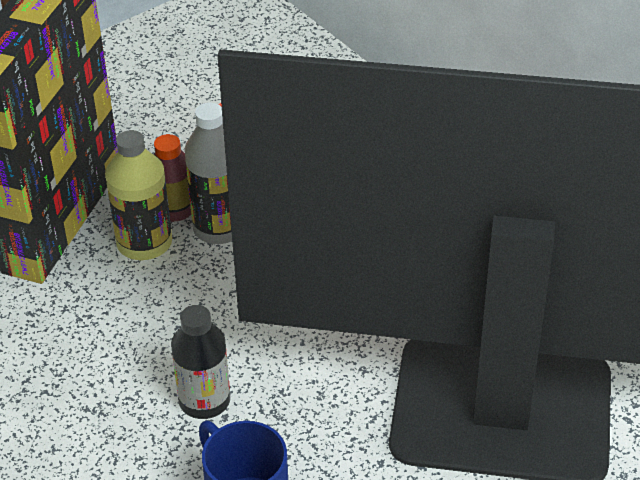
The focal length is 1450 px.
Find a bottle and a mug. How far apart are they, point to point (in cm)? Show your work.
Bottle: at (208, 176), depth ≈ 160.1 cm
Mug: at (242, 452), depth ≈ 140.5 cm
Difference across the image ≈ 28.1 cm
Depth difference = 160.1 − 140.5 = 19.6 cm
Straight-line distance = √(difference across the image² + depth difference²) = √(28.1² + 19.6²) = 34.3 cm
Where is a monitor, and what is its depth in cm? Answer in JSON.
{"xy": [447, 243], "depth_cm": 133.3}
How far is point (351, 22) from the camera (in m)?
2.009
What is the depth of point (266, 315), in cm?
144.3
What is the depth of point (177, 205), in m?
1.685
